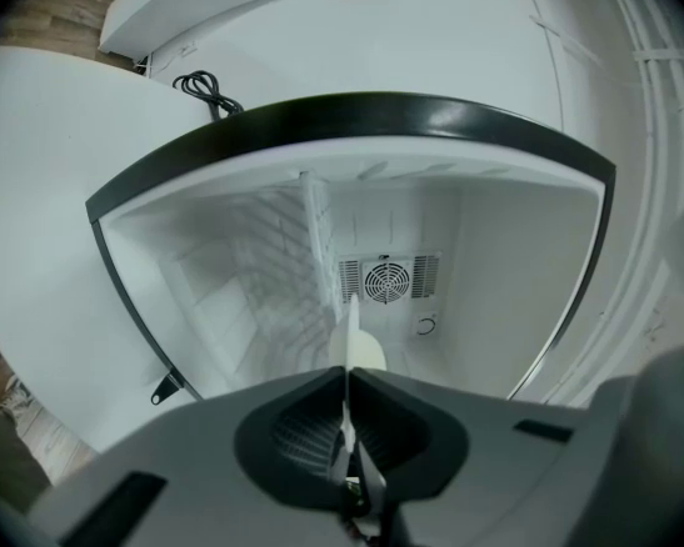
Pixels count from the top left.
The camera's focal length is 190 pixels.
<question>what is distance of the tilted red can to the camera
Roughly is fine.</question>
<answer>tilted red can not found</answer>
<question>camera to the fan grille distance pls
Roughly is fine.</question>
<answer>about 32 cm</answer>
